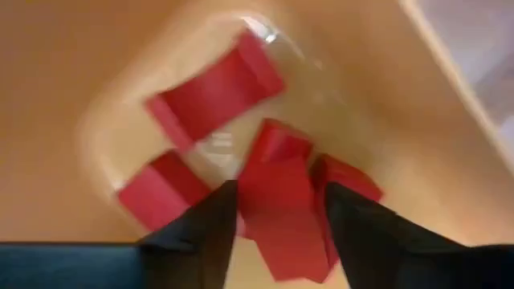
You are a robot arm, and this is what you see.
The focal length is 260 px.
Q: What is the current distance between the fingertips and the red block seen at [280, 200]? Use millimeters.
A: 6 mm
